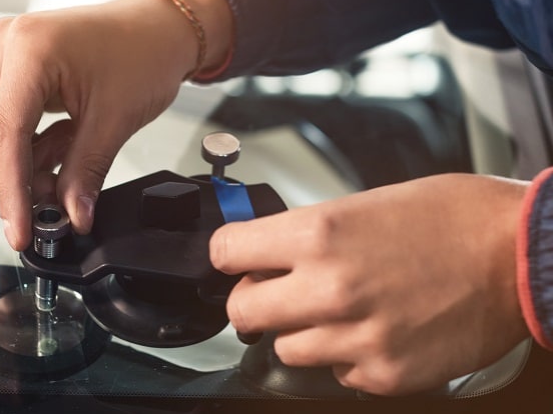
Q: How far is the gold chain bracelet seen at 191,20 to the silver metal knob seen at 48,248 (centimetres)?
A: 16 cm
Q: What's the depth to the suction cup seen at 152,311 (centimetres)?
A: 57 cm
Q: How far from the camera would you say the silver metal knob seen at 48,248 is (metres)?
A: 0.54 m
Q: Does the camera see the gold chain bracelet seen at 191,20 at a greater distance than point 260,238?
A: Yep
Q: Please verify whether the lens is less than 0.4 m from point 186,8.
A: Nope
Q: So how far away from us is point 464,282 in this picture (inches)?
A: 20 in
